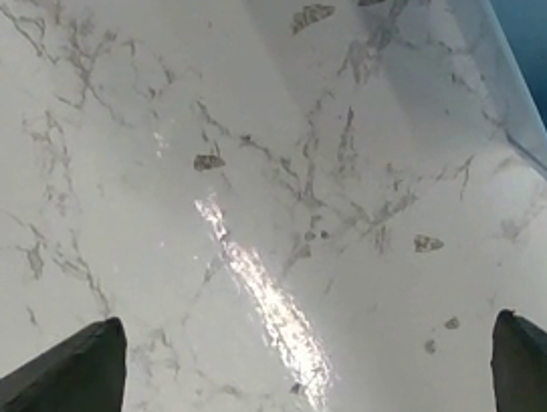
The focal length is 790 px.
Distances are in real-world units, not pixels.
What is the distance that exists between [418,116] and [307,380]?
0.356ft

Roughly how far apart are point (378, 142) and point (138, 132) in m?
0.085

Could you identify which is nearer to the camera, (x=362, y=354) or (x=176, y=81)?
(x=176, y=81)

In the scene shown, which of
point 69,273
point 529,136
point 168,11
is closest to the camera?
point 529,136

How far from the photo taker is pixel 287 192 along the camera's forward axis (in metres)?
0.286

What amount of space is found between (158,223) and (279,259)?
4.6cm

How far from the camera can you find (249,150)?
28.3cm

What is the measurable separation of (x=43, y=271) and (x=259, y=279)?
7.9cm

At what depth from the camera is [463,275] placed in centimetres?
29.4

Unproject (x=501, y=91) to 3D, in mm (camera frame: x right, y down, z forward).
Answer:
(81, -40, 278)

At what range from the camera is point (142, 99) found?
279mm

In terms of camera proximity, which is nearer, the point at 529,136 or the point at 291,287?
the point at 529,136

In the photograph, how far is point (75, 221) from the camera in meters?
0.288

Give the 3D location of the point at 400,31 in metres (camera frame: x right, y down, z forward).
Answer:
(0.044, -0.060, 0.274)

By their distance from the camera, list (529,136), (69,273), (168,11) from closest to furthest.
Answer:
(529,136), (168,11), (69,273)

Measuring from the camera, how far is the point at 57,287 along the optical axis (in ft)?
0.963

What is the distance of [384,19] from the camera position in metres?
0.273

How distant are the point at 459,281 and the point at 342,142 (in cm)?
6.9

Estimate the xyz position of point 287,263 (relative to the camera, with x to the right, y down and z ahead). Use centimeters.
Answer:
(0.5, 2.1, 29.2)

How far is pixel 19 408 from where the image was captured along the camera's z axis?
0.099 meters

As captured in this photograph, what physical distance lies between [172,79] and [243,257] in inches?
2.69

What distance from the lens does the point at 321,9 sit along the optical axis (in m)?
0.272

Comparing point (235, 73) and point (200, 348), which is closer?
point (235, 73)
